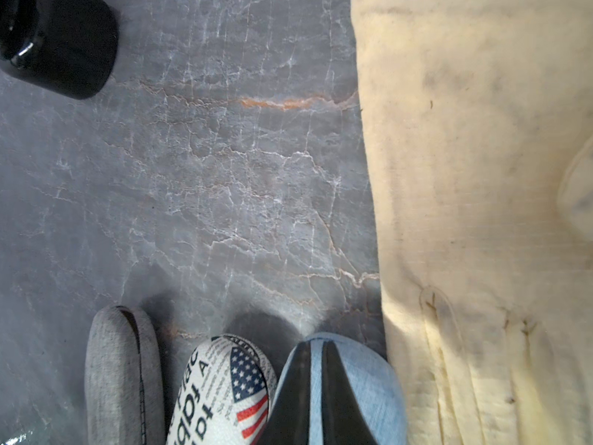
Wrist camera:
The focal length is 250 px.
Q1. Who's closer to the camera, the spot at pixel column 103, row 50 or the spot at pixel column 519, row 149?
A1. The spot at pixel column 519, row 149

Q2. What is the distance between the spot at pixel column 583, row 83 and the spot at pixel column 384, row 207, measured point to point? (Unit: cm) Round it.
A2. ~9 cm

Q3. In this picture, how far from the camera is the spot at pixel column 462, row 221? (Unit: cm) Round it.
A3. ~11 cm

